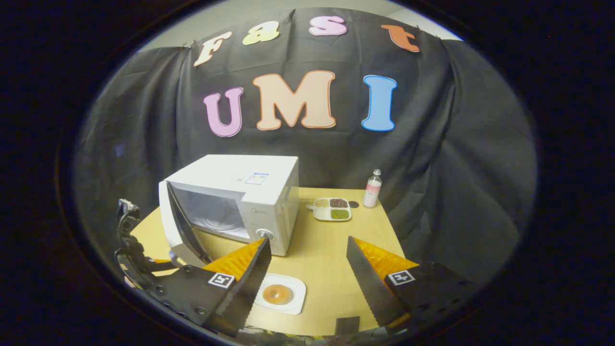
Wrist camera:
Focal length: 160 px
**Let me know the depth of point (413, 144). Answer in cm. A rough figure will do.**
60 centimetres.

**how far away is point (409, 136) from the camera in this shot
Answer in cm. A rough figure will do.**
58 centimetres.

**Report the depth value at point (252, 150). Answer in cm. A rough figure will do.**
74 centimetres.

